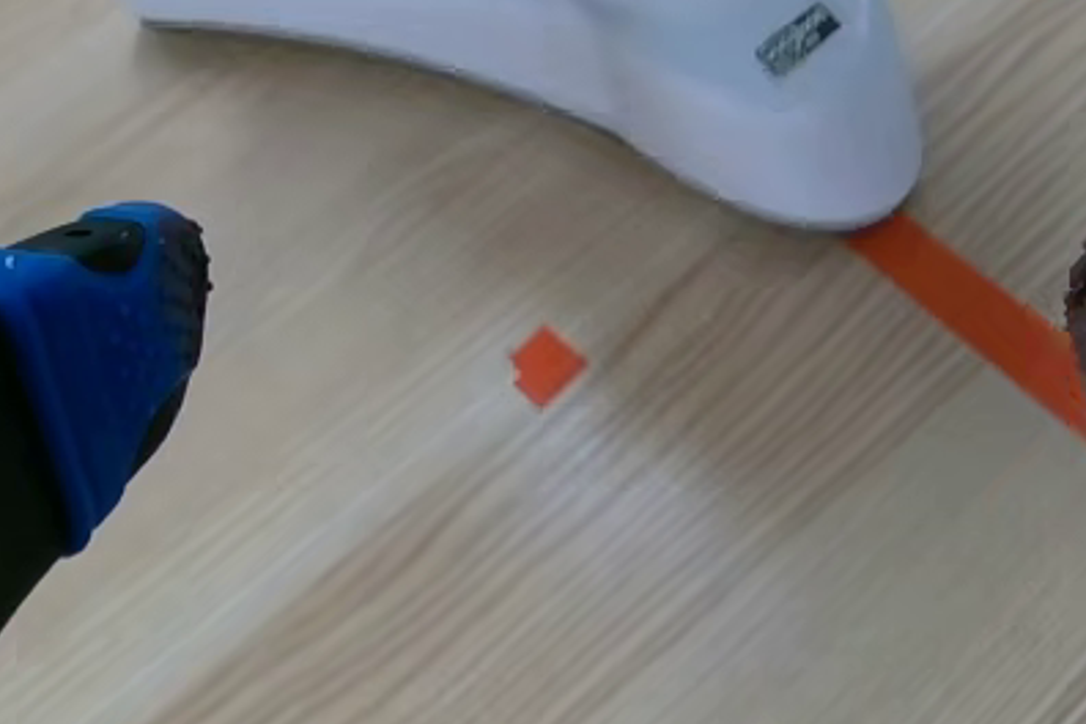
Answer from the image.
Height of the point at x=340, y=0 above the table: 0.04 m
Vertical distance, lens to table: 0.29 m
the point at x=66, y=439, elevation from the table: 0.21 m
